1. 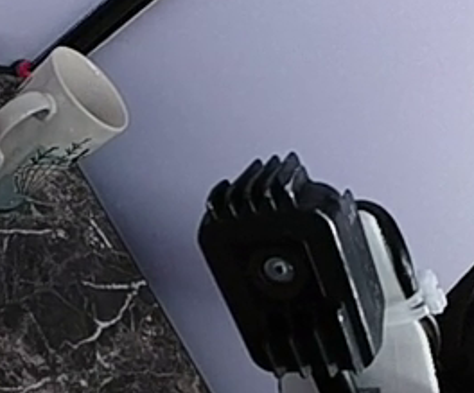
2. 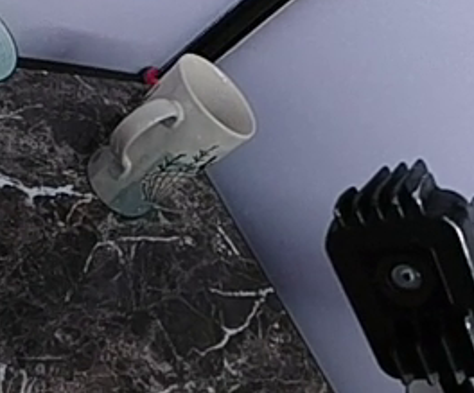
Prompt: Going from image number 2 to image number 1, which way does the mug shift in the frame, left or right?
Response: left

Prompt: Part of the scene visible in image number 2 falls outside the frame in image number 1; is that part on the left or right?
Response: left

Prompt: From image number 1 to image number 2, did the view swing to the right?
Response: no

